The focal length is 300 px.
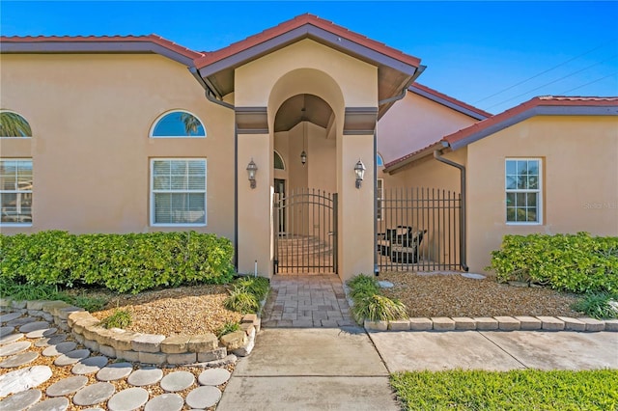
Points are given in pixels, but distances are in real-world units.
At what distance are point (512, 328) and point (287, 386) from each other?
4.08 m

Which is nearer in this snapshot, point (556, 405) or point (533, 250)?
point (556, 405)

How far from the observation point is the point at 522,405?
3129 millimetres

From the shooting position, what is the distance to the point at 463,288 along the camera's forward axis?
691 centimetres

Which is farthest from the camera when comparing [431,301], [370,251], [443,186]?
[443,186]

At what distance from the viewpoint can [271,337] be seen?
480 centimetres

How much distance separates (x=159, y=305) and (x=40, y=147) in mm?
7066

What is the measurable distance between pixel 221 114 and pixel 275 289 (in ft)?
17.5

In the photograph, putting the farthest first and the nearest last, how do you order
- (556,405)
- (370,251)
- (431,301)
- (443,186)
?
1. (443,186)
2. (370,251)
3. (431,301)
4. (556,405)

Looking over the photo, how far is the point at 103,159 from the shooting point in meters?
8.79

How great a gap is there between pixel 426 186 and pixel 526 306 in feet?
20.7

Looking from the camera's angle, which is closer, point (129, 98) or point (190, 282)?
point (190, 282)

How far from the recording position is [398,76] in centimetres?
755

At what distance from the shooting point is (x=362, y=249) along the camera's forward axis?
25.1 feet

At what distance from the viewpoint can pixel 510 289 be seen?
269 inches

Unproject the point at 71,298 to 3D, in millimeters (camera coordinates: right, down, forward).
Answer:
(-4775, 1877, 5984)

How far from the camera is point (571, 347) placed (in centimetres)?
454

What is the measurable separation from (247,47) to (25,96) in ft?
23.6

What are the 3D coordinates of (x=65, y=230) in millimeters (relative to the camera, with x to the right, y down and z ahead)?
(-7231, 730, 8812)

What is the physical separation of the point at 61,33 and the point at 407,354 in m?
12.0

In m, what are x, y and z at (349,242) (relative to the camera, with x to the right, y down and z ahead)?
(1.03, 0.96, 7.64)

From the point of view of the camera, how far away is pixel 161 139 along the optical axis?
28.9 feet

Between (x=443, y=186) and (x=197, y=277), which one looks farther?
(x=443, y=186)
